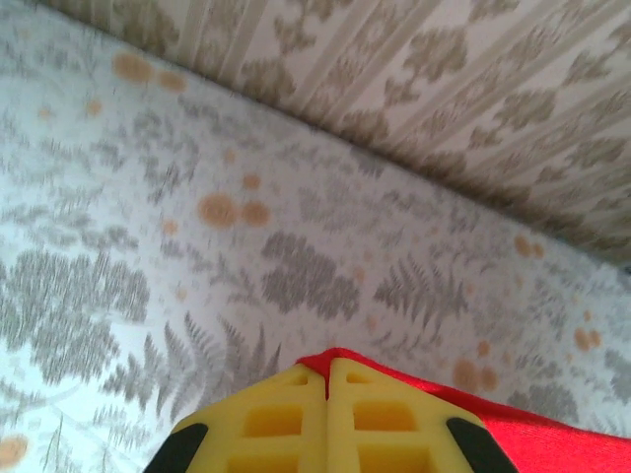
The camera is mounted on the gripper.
Operator: What is the Euclidean distance between the spot at (82, 320) and the spot at (124, 243)? Use cm. Number only.
Robot: 7.4
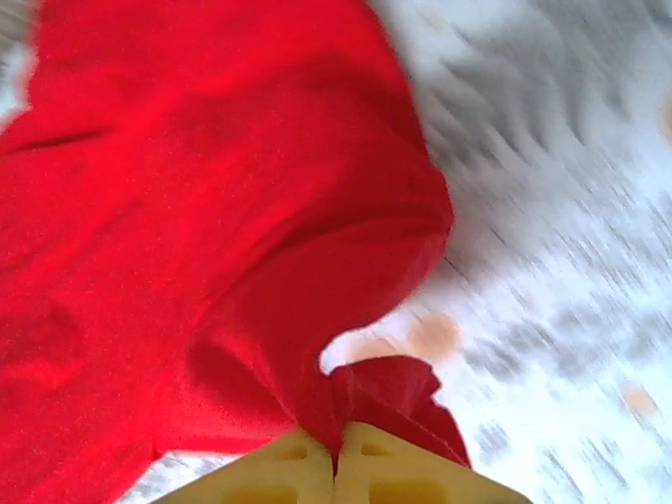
Operator: What is the Euclidean distance between the spot at (593, 349) and the spot at (478, 54)? Use cm. Number only.
Robot: 17.7
